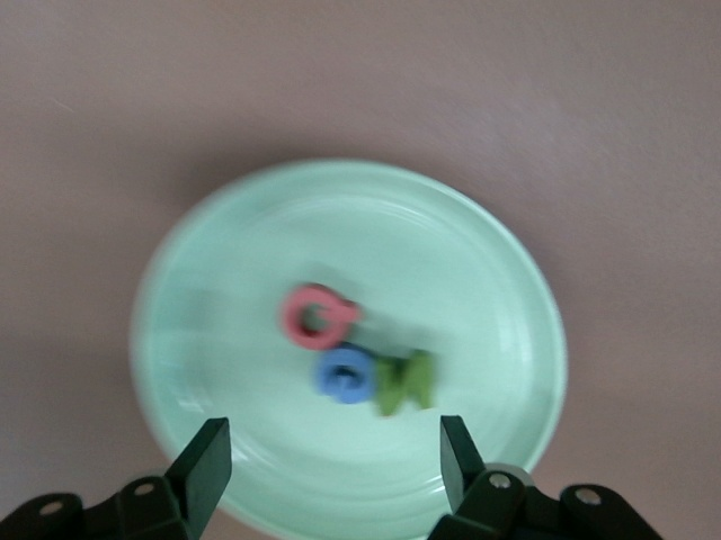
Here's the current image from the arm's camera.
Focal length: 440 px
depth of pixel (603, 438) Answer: 22.5 cm
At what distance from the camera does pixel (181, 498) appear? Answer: 11.5 cm
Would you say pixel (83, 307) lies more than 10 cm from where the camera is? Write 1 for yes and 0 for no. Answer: 1
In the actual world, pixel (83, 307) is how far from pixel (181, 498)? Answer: 15.8 cm
